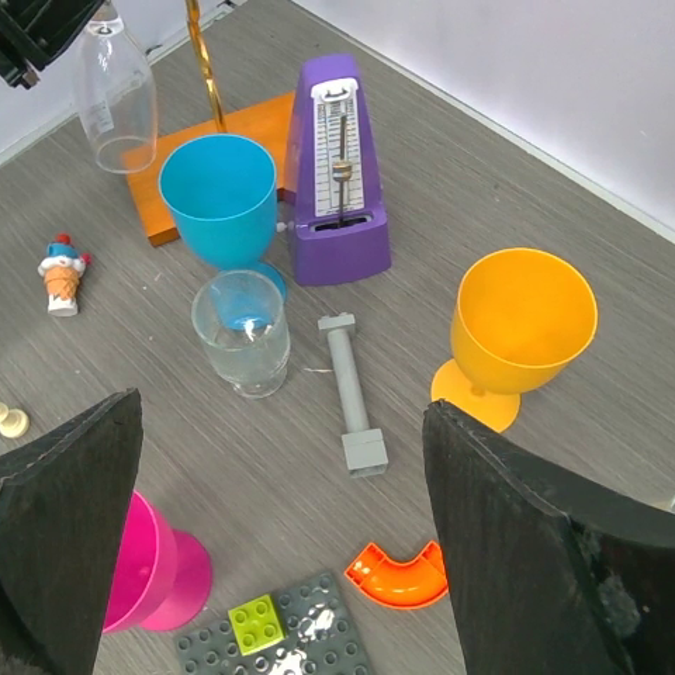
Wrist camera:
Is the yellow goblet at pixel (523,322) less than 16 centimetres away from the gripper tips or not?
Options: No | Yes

No

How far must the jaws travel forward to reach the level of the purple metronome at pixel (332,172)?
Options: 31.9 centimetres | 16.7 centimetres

31.9 centimetres

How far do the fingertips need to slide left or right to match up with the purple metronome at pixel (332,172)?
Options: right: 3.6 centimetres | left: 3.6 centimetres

right: 3.6 centimetres

